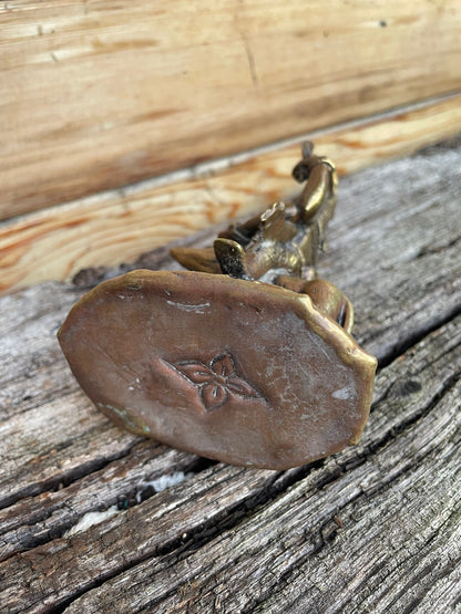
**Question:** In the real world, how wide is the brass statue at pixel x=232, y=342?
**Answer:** roughly 5.2 cm

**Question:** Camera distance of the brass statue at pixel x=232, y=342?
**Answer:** roughly 15.0 cm

